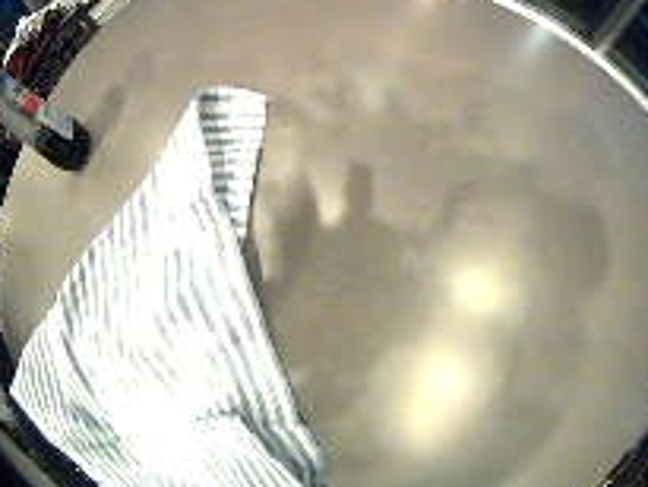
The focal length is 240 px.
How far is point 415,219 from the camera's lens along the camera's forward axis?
0.542ft

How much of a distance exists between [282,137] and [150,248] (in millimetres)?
136

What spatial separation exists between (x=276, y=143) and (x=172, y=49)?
0.232 meters

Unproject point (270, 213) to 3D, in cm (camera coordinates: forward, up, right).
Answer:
(17.4, 2.1, -4.0)

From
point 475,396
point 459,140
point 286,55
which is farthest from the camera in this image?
point 286,55

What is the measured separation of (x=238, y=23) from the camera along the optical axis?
20.8 cm

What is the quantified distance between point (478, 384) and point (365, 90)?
260mm

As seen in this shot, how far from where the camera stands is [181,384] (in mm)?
149

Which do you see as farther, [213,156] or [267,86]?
[267,86]

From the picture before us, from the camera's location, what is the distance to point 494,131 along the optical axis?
0.168m

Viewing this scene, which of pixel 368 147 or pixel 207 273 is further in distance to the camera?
pixel 368 147

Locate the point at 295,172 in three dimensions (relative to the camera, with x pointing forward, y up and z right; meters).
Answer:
(0.176, 0.054, -0.022)

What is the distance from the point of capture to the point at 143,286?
6.19 inches

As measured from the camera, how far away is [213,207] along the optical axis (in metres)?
0.152

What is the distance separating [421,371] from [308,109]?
8.77 inches

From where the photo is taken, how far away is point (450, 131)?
171 mm

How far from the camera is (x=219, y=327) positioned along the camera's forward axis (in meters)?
0.152

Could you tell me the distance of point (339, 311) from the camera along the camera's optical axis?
161mm

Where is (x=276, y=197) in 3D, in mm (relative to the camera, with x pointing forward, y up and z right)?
(175, 33, -36)

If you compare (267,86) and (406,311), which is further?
(267,86)

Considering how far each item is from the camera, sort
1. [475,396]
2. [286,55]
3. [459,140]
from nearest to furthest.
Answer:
[475,396], [459,140], [286,55]

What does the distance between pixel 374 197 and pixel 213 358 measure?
160 mm

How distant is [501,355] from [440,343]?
0.177ft
